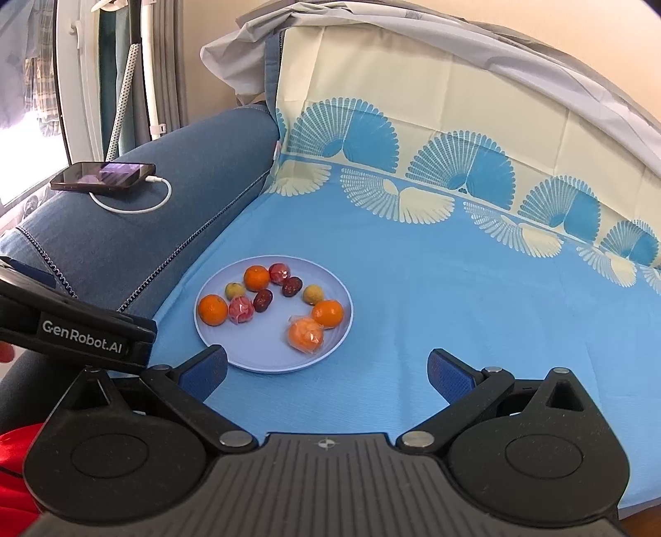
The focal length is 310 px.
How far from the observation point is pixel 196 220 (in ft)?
1.505

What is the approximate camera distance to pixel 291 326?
1.152 ft

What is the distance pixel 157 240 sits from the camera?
37.2 cm

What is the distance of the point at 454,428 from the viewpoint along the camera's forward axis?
2.38 inches

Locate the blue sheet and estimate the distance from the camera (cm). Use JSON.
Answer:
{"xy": [455, 306], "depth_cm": 44.3}

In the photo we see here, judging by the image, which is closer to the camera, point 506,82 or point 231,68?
point 506,82

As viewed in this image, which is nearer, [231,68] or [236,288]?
[236,288]

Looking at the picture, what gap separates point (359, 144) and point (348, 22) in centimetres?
31.6

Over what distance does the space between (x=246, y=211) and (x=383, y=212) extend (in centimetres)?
28.2

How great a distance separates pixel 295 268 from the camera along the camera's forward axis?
0.457 metres

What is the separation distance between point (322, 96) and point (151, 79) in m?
0.499

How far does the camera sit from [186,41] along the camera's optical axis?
78.0 centimetres

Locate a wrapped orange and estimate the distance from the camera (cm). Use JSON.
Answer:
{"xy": [305, 333], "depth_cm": 34.2}

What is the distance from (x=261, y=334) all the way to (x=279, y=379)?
2.66 inches

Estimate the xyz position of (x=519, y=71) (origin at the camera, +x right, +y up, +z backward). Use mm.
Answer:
(443, 479, -496)

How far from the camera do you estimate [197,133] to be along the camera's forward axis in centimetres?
50.9

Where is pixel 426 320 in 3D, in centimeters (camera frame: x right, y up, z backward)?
(13.9, -6.0, -42.0)

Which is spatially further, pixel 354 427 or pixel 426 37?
pixel 426 37

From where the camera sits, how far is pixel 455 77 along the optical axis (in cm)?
55.9
